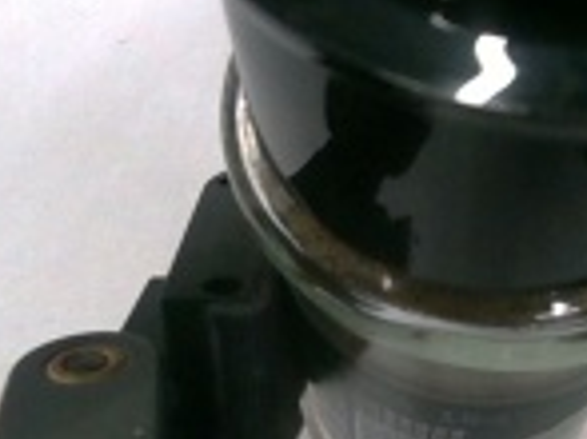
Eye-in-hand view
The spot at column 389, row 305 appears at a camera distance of 7.6 cm.
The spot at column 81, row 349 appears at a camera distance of 8.4 cm.
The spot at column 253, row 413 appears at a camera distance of 8.6 cm.
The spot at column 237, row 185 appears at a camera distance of 8.4 cm.
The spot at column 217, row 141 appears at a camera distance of 23.5 cm.
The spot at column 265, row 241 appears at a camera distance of 8.2 cm.
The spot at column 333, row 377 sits 9.7 cm from the camera.
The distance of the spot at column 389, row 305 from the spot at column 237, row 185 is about 1.9 cm.
